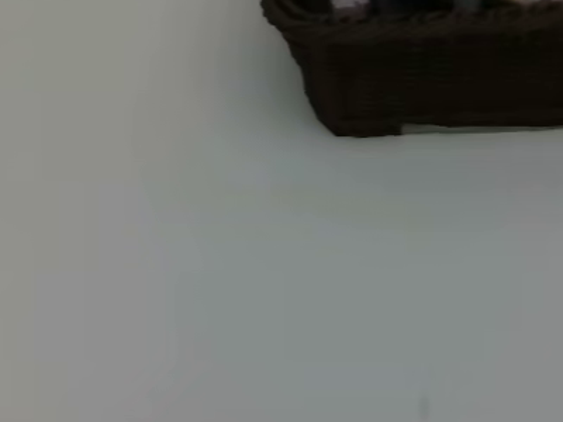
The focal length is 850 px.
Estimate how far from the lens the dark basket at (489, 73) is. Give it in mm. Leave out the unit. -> 510
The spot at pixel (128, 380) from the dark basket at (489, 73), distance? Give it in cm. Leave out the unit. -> 27.2
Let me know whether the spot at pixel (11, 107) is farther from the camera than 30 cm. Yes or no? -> Yes
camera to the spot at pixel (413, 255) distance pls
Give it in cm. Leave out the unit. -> 49.0
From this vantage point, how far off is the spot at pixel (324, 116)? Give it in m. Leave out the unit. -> 0.550
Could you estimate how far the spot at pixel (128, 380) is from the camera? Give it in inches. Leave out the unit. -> 17.3
